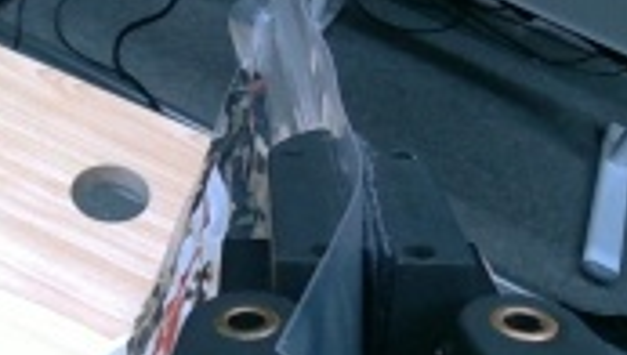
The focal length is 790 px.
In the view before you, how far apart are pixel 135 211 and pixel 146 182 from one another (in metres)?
0.03

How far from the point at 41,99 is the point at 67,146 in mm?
48

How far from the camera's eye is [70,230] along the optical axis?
0.47 metres

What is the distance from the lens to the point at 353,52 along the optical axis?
5.712ft

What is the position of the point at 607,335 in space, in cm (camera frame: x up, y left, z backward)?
(-25.4, -47.1, -129.9)

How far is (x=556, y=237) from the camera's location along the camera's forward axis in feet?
4.92

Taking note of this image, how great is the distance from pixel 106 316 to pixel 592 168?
1429mm

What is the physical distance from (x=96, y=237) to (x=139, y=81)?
106.6 centimetres

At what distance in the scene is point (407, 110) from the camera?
165.0cm

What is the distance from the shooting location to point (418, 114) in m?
1.65

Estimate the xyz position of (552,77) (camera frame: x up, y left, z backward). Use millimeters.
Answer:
(235, -558, -1880)

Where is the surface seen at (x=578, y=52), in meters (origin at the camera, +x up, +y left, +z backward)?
(0.311, -0.652, -1.986)

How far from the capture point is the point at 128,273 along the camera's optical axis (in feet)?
1.50

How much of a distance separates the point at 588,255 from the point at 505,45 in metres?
0.68

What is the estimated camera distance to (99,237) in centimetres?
46.9

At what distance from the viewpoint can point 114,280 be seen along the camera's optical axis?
0.45m

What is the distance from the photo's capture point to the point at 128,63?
59.85 inches
